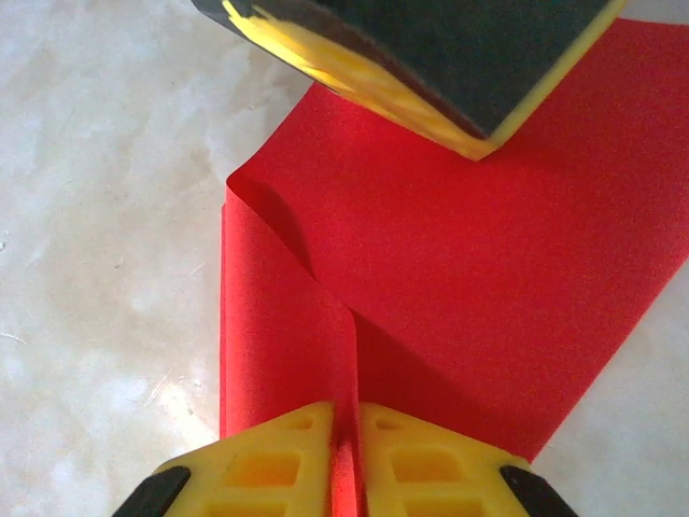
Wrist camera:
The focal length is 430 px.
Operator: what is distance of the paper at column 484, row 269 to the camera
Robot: 0.094 m
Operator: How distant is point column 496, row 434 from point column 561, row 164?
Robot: 0.060 m
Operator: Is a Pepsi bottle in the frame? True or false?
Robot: false
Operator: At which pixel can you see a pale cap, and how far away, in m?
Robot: no pale cap visible
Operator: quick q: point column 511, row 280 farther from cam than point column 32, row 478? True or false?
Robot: false
